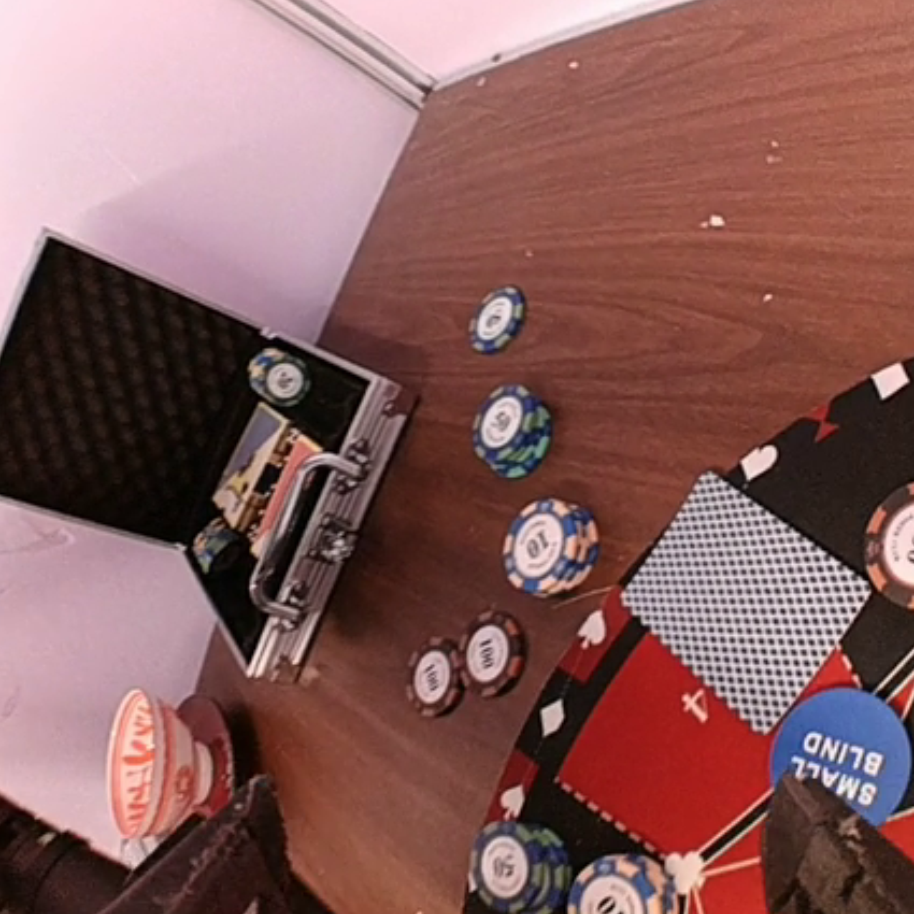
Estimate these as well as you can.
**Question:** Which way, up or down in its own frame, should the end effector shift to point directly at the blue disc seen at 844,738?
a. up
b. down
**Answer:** b

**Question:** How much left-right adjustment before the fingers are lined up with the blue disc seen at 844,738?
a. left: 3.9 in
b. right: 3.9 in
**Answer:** b

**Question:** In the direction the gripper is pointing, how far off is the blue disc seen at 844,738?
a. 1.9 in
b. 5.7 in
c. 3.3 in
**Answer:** c

